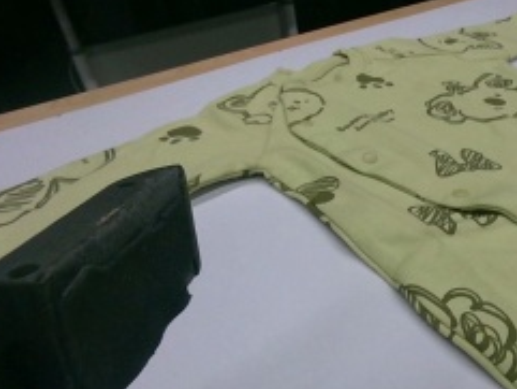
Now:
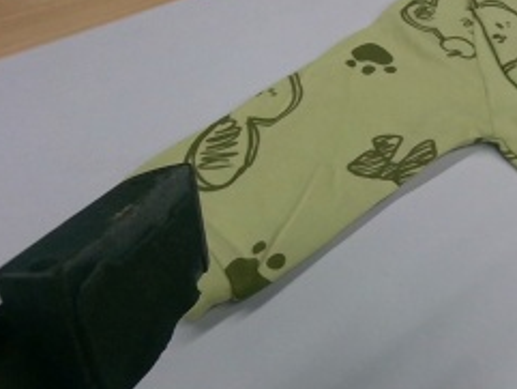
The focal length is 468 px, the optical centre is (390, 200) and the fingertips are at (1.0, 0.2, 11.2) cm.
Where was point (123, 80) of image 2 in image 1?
out of view
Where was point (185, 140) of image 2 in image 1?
out of view
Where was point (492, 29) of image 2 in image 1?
[289, 104]
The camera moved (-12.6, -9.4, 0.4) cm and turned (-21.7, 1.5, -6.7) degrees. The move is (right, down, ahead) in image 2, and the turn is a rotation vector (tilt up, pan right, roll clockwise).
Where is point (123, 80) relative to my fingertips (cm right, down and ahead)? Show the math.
Same point in image 1: out of view, so can't triangulate
Estimated depth ≈ 25.1 cm
Right of the camera ≈ -14.5 cm
Down from the camera ≈ -6.5 cm
Offset = (right, down, depth) - fingertips = (-14.5, -6.5, 25.1) - (1.0, 0.2, 11.2) = (-15.5, -6.7, 13.9) cm
Between the fingers? no
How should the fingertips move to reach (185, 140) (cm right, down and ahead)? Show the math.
Same point in image 1: out of view, so can't triangulate
Estimated depth ≈ 22.5 cm
Right of the camera = (x - centre x) × depth / focal length = (185 - 390) × 22.5 / 468 = -9.9 cm
Down from the camera = (y - centre y) × depth / focal length = (140 - 200) × 22.5 / 468 = -2.9 cm
Offset = (right, down, depth) - fingertips = (-9.9, -2.9, 22.5) - (1.0, 0.2, 11.2) = (-10.9, -3.1, 11.3) cm
Between the fingers? no
